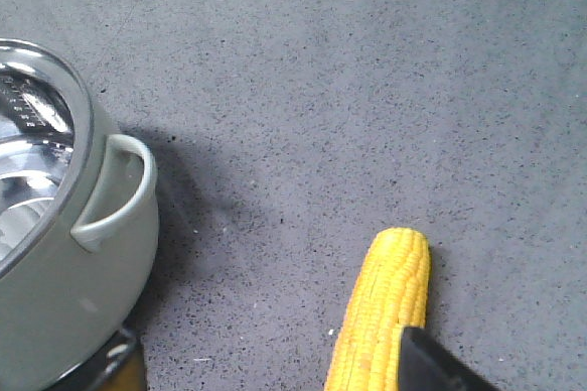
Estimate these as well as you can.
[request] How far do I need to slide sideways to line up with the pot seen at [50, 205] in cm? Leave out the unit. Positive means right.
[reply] -11.8
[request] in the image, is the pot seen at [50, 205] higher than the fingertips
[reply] yes
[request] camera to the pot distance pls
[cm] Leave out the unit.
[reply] 27.2
